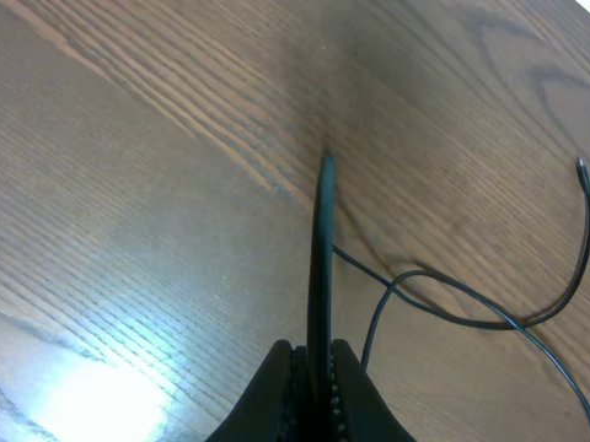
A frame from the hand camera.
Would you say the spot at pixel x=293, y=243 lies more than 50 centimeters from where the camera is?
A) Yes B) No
B)
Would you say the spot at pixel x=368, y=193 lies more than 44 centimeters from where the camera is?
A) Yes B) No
B)
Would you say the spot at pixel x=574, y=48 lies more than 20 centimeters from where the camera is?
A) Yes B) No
A)
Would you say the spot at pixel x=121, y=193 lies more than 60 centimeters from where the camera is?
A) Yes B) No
B)
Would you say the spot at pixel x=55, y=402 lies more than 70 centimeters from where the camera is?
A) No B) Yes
A)
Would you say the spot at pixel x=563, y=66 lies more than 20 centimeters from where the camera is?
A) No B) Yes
B)
